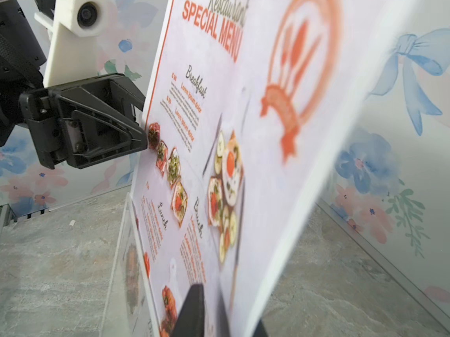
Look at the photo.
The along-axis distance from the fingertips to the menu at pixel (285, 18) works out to 1.4 centimetres.
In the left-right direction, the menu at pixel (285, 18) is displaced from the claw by 1.5 centimetres to the right.
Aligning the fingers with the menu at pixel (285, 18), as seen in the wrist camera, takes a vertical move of 8.6 centimetres up.
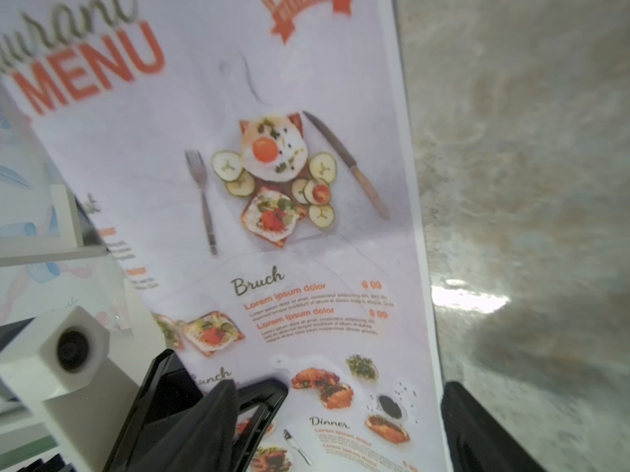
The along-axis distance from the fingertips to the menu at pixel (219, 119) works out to 3.8 centimetres.
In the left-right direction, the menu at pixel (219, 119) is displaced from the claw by 4.5 centimetres to the left.
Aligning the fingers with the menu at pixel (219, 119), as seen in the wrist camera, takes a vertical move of 8.1 centimetres up.
